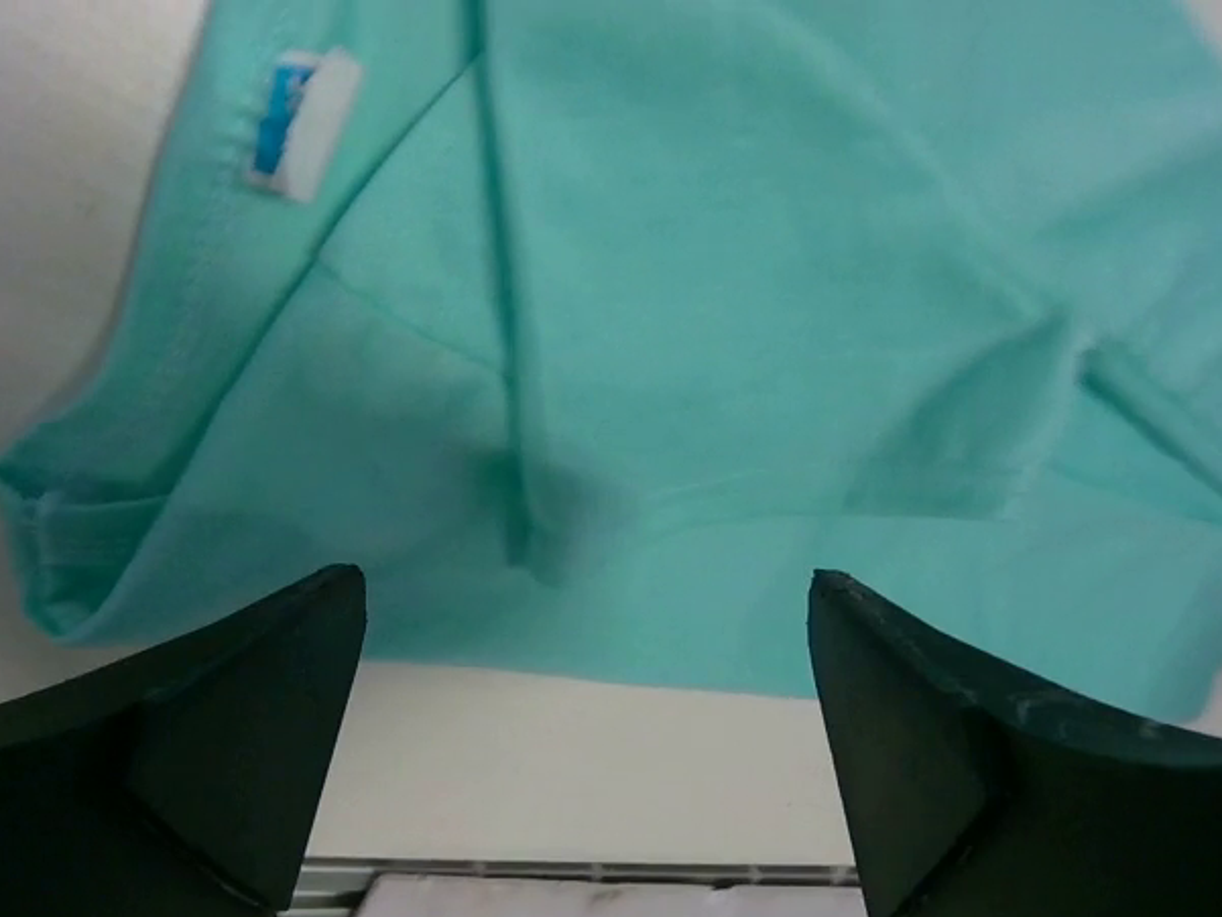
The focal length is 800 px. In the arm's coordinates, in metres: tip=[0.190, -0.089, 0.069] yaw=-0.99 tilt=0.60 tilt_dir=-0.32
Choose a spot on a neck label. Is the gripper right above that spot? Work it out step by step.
Neck label: pixel (301, 118)
Spot straight below the gripper: (476, 459)
Error right in the picture ≈ -0.026 m
Error up in the picture ≈ 0.077 m
Picture right, in the arm's axes = (cos(yaw), sin(yaw)) = (cos(-0.99), sin(-0.99)) = (0.549, -0.836)
Picture up, in the arm's axes = (-sin(yaw), cos(yaw)) = (0.836, 0.549)
Move = error right × picture right + error up × picture up = -0.026 × (0.549, -0.836) + 0.077 × (0.836, 0.549) = (0.050, 0.064) m
Target = tip + move = (0.190, -0.089) + (0.050, 0.064) = (0.240, -0.025) m
Length of the move = √(0.050² + 0.064²) = 0.081 m
Lined up (within 0.02 m)? 0.081 ≥ 0.02, so no
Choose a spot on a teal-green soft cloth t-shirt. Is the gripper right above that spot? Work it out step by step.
Teal-green soft cloth t-shirt: pixel (789, 308)
Spot straight below the gripper: (476, 459)
Error right in the picture ≈ 0.089 m
Error up in the picture ≈ 0.026 m
Picture right, in the arm's axes = (cos(yaw), sin(yaw)) = (cos(-0.99), sin(-0.99)) = (0.549, -0.836)
Picture up, in the arm's axes = (-sin(yaw), cos(yaw)) = (0.836, 0.549)
Move = error right × picture right + error up × picture up = 0.089 × (0.549, -0.836) + 0.026 × (0.836, 0.549) = (0.071, -0.060) m
Target = tip + move = (0.190, -0.089) + (0.071, -0.060) = (0.261, -0.149) m
Length of the move = √(0.071² + (-0.060)²) = 0.093 m
Lined up (within 0.02 m)? 0.093 ≥ 0.02, so no
